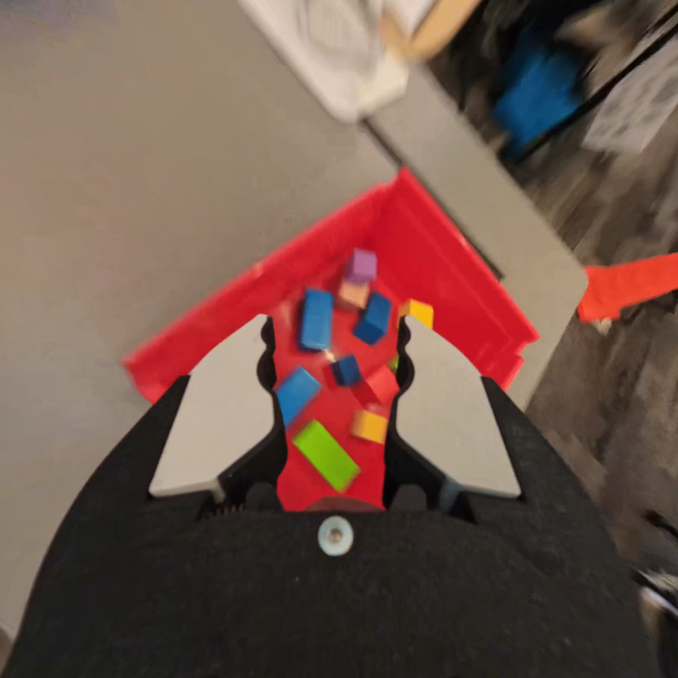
Query: Relative to the camera, is the spot at pixel <209, 0> nearer than the spot at pixel <94, 665>?
Result: no
Query: the camera and the spot at pixel <540, 487> more than 5 centimeters apart?
Result: yes
Query: what is distance of the spot at pixel <479, 53> to the camera
I need it in centimetres. No need to be exact.
Result: 162 centimeters
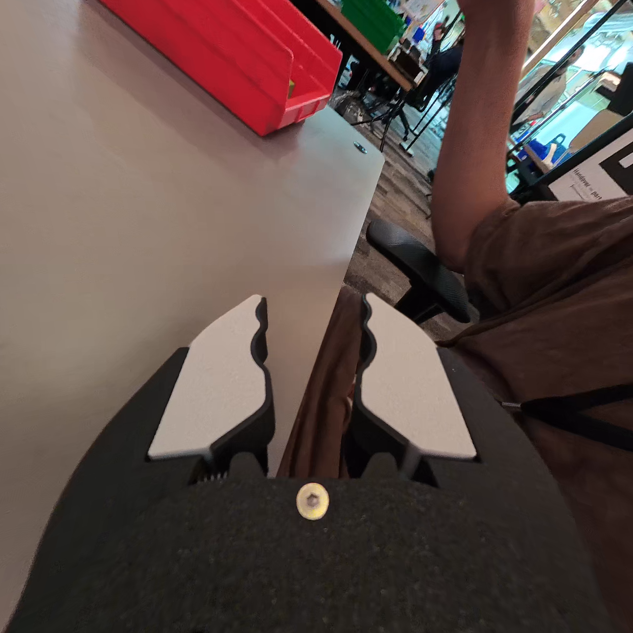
Query: Relative to the camera, is the spot at pixel <477, 337> nearer than the spot at pixel <319, 304>?
Result: no
Query: the camera and the spot at pixel <491, 104> more than 60 centimeters apart?
Result: no
Query: what is distance of the spot at pixel <545, 96> to the camera
I need it in centimetres. No need to be exact.
Result: 313 centimeters
